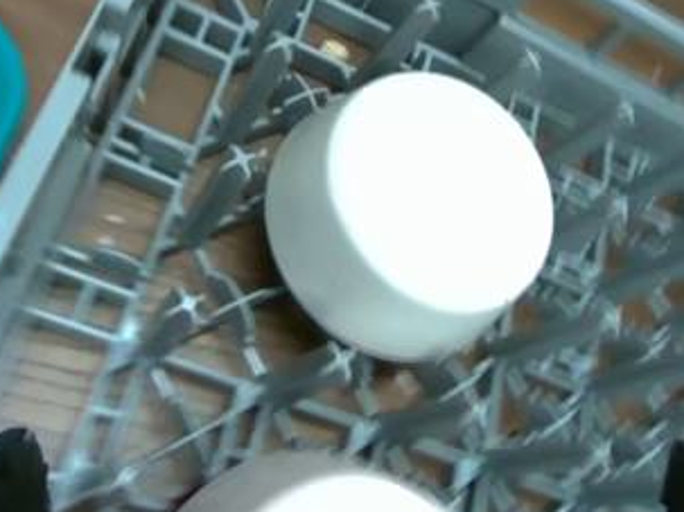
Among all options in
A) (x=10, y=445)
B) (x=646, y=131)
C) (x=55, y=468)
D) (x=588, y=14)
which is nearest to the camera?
(x=10, y=445)

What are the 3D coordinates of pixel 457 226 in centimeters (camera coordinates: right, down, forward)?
(4.2, -1.1, 26.5)

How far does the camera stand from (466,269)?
0.858 ft

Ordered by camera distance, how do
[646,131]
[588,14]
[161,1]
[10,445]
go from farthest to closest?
[646,131] > [588,14] > [161,1] > [10,445]

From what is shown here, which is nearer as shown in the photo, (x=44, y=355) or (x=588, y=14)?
(x=44, y=355)

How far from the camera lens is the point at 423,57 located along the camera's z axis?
387 mm

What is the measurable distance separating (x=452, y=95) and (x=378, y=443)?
14.7cm

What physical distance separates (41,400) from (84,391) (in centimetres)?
1.5

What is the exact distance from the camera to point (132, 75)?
0.318 meters

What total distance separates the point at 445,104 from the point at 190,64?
13.3cm

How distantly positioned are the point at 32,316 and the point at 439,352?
155 mm

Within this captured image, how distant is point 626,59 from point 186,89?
8.93 inches

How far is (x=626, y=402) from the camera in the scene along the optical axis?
384 millimetres

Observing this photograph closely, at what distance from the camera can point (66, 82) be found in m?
0.218

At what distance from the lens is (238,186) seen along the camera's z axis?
25.0 cm

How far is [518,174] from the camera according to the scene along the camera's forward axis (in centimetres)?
28.4

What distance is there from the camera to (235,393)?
29.6 cm

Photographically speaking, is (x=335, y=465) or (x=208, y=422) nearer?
(x=335, y=465)

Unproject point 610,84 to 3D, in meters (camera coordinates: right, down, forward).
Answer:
(0.143, -0.091, 0.380)

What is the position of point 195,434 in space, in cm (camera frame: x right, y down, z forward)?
(-5.4, 6.6, 27.8)

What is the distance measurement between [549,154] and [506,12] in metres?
0.076

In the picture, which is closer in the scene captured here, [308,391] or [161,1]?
[308,391]

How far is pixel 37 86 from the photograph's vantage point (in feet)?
1.047
